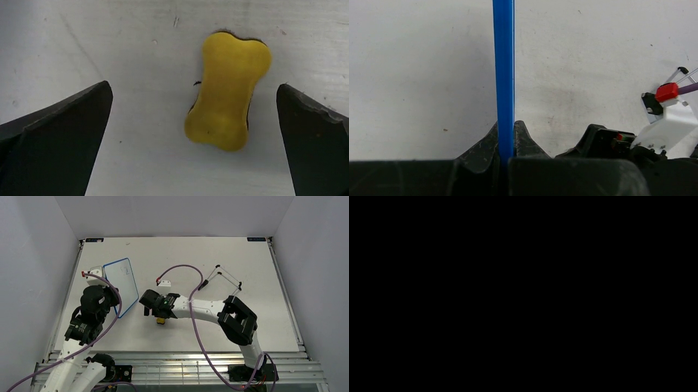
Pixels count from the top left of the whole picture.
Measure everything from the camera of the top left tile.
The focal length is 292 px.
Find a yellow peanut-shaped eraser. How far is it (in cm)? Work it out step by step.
Position in the image: (228, 92)
Opposite edges: (212, 144), (240, 38)
Span in pixels = √((240 - 212)² + (144 - 38)²) = 110 px
Actual span ≈ 6.8 cm
Distance = focal length × actual span / span in pixels = 292 × 6.8 / 110 = 18.1 cm
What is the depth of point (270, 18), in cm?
17.5
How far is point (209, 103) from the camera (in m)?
0.173
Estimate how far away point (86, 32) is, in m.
0.197
